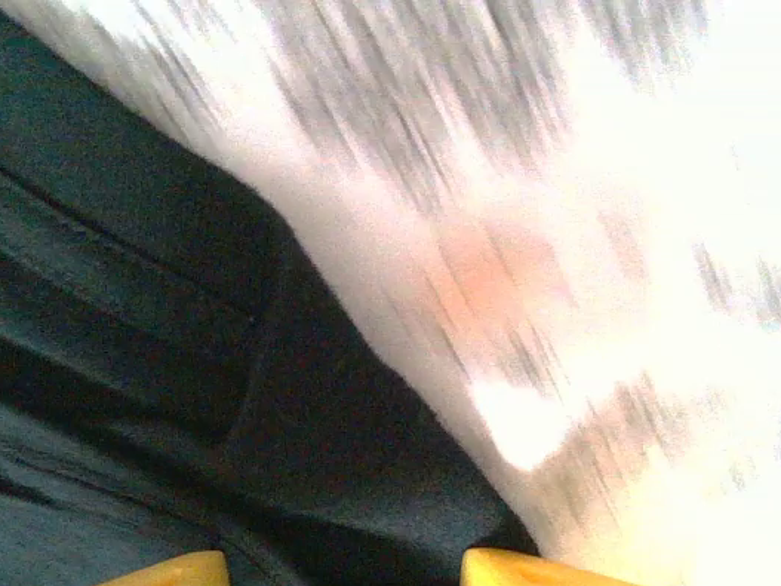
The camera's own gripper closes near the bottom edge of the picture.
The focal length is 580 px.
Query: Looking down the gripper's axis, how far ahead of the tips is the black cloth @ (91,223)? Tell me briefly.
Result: Something like 10 millimeters.
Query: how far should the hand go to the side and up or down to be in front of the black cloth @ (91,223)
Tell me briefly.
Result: Translate 36 millimeters left and 55 millimeters up.
